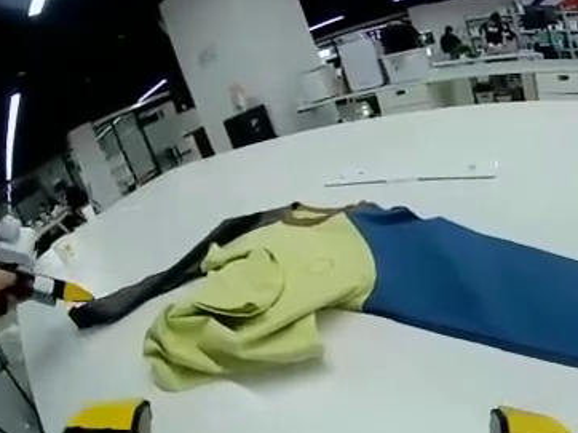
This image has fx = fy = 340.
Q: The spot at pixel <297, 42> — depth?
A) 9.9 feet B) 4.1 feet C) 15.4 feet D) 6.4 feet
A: A) 9.9 feet
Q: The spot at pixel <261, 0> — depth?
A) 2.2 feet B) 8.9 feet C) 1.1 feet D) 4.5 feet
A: B) 8.9 feet
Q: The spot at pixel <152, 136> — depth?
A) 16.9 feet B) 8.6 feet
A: A) 16.9 feet
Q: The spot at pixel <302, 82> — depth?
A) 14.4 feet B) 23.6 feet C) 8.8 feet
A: C) 8.8 feet
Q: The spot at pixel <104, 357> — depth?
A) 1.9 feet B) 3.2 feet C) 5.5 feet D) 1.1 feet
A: D) 1.1 feet
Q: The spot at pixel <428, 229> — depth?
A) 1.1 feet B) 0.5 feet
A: A) 1.1 feet
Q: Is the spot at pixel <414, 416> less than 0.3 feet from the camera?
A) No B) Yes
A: A) No
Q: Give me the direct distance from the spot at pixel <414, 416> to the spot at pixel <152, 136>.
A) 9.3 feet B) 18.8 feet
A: B) 18.8 feet
